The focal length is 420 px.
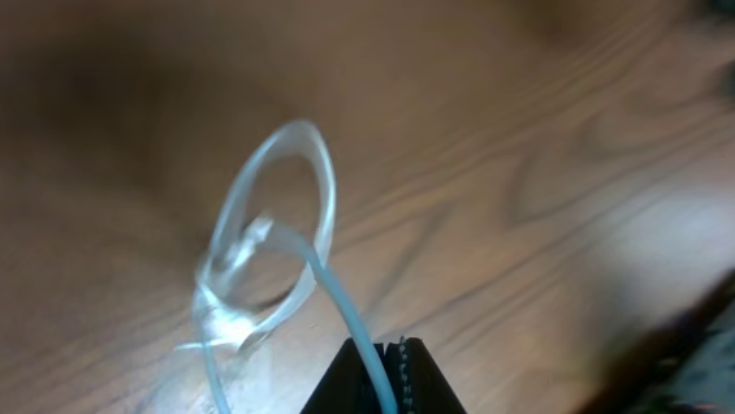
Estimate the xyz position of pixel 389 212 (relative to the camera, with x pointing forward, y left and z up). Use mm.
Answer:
(271, -14, -4)

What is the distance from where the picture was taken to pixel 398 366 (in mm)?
83

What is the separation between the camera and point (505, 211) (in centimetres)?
30.2

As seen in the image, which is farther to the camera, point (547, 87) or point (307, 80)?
point (547, 87)

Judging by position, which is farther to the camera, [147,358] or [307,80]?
[307,80]

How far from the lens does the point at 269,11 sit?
9.98 inches

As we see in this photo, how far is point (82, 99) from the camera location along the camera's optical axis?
0.219 metres

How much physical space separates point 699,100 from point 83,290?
1.656 ft

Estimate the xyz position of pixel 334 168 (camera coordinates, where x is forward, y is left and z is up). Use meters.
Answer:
(0.261, 0.020, 0.023)

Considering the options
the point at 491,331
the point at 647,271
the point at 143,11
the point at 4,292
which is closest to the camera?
the point at 4,292

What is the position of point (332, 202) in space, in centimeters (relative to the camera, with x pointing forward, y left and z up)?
(25.9, 2.1, 0.3)

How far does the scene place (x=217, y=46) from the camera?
24.3 centimetres

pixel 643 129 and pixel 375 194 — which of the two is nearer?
pixel 375 194

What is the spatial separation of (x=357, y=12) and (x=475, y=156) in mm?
124

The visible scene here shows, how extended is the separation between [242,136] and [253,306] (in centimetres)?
9.7

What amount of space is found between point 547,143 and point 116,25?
288 mm

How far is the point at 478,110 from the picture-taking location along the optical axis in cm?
29.9

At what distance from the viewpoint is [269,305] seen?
24.3 cm

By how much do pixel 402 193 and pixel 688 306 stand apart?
0.295 m

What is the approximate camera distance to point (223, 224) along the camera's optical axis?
238mm

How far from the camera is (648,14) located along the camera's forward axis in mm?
367

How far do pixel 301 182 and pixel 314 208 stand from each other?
0.057 ft

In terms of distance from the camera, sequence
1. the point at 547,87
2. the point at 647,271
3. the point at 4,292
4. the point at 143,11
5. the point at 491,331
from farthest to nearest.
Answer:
the point at 647,271 > the point at 547,87 > the point at 491,331 > the point at 143,11 > the point at 4,292
